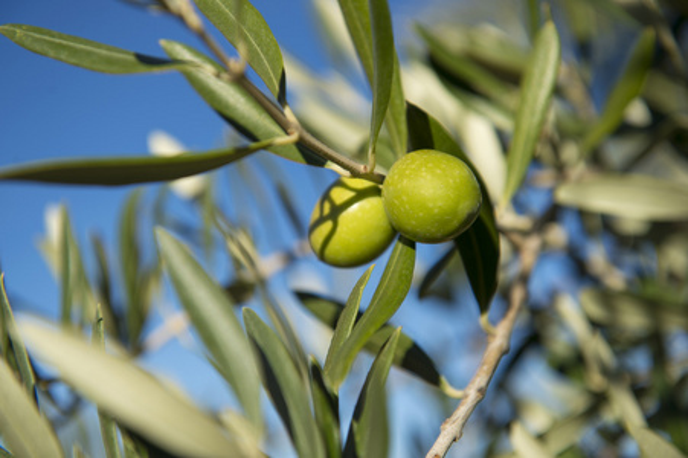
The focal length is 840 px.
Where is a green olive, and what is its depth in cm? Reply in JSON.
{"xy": [430, 196], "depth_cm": 16.0}
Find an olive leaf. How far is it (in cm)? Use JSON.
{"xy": [484, 225], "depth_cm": 18.5}
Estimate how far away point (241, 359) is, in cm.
14.9
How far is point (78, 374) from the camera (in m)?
0.109
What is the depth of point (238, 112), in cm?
17.4
